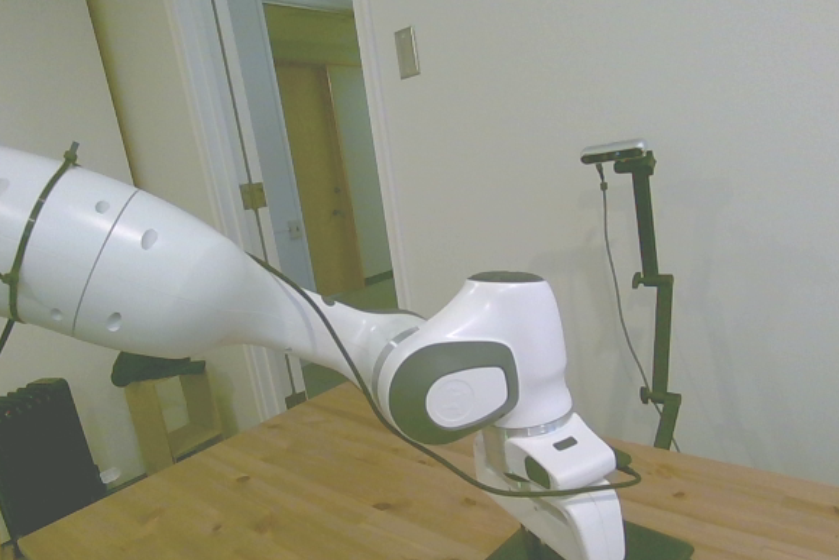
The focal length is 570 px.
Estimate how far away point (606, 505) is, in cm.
46.1
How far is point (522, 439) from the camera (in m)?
0.491
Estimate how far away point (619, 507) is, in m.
0.466
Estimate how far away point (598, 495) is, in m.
0.463
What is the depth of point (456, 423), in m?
0.445
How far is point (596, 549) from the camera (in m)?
0.455
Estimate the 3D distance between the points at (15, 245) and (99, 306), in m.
0.054
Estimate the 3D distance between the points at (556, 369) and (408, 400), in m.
0.134
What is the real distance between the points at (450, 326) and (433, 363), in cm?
4.0
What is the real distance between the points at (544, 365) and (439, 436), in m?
0.108
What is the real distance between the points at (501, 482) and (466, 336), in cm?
20.1
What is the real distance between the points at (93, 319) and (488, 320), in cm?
27.8
